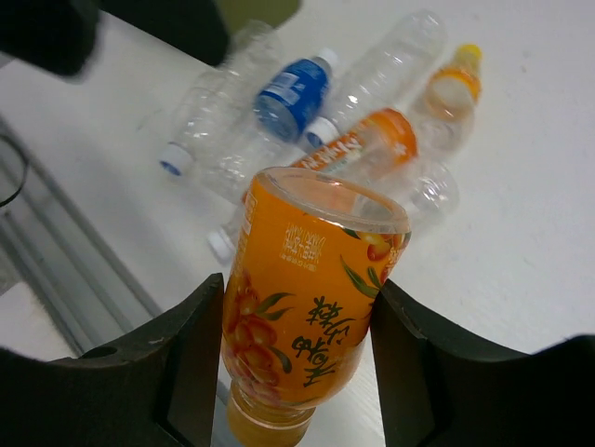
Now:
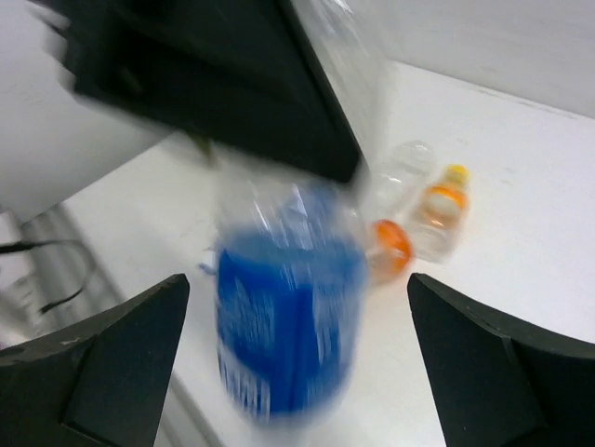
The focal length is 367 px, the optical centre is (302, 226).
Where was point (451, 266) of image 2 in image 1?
[457, 165]
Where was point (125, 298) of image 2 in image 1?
[73, 203]
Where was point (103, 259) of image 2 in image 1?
[41, 156]
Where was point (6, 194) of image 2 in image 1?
out of view
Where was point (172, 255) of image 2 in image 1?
[127, 151]
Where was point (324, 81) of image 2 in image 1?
moved
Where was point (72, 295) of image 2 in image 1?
[8, 198]
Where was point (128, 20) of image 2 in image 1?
moved
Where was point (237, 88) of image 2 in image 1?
moved
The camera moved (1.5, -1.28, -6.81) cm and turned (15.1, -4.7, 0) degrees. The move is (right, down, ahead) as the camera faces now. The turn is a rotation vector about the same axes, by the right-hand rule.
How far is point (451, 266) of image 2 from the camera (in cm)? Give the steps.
In image 1: (457, 165)
Lens distortion: small
With the camera's turn undone = (457, 165) rotated by (-15.1, 4.7, 0) degrees = (492, 262)
Parallax in x = 492 - 451 = 41 px
Pixels from centre = 492 - 302 = 190 px
Depth = (focal length * move right - pixels from centre * move ahead) / parallax = (367 * 1.5 - 190 * (-6.81)) / 41 = (550.5 - (-1293.9)) / 41 = 1844.4 / 41 = 45.0 cm
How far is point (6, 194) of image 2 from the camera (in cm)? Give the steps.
In image 1: out of view, so can't triangulate
Estimated depth ~ 70.5 cm
